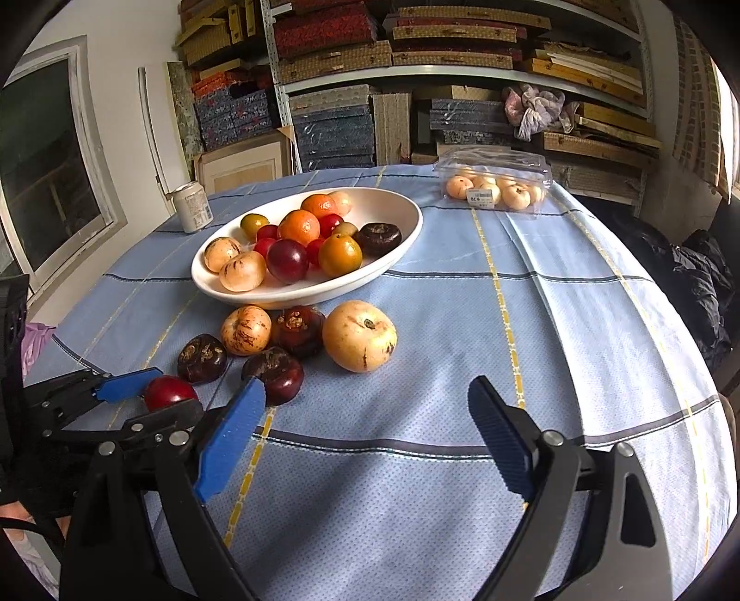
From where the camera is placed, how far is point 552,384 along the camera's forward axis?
153 millimetres

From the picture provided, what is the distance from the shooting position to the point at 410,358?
192 millimetres

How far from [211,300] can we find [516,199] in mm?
410

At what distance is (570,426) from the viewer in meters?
0.128

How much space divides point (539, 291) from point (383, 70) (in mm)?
1230

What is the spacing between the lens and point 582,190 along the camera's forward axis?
95.2cm

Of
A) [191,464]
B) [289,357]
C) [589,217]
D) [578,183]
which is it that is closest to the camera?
[191,464]

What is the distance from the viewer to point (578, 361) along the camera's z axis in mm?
161

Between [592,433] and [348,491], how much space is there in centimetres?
15.0

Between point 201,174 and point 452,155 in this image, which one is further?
point 201,174

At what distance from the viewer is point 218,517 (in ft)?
0.369

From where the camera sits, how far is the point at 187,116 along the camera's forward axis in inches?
45.17

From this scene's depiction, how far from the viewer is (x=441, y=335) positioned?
8.00 inches

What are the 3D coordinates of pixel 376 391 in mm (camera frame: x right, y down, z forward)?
(7, 55, 175)

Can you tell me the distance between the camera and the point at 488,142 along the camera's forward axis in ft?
3.416

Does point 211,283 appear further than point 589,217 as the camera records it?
No

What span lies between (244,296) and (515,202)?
1.189 feet

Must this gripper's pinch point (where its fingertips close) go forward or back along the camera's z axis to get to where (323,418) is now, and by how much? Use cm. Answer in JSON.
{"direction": "forward", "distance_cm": 3.5}

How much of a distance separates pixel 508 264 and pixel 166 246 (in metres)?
0.548

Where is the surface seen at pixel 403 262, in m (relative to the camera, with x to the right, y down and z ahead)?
(0.038, -0.042, 0.282)

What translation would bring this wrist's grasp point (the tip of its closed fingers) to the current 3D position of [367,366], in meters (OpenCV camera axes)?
(0.000, 0.001, 0.041)

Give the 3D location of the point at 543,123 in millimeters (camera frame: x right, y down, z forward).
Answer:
(731, -745, 824)

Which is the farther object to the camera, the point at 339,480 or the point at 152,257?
the point at 152,257

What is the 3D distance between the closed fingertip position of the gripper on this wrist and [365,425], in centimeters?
4.4

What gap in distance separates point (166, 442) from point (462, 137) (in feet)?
4.449

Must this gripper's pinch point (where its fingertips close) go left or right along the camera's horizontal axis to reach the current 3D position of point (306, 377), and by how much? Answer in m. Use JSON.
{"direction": "left", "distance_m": 0.042}

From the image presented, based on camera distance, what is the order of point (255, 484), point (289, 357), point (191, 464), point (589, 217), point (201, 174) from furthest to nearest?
1. point (201, 174)
2. point (589, 217)
3. point (289, 357)
4. point (255, 484)
5. point (191, 464)
